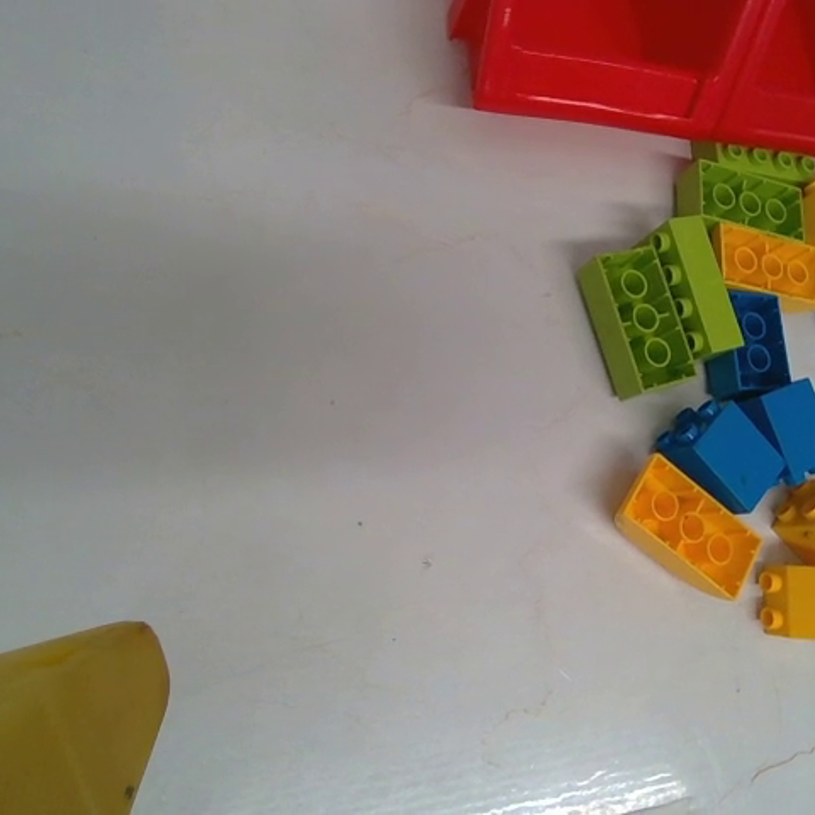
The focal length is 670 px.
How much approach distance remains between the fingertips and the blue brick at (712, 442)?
17.6 centimetres
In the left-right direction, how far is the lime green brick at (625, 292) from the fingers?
right 5.8 centimetres
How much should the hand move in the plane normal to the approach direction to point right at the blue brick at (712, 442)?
right 9.2 centimetres and down 6.2 centimetres
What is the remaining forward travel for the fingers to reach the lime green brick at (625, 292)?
21.5 centimetres
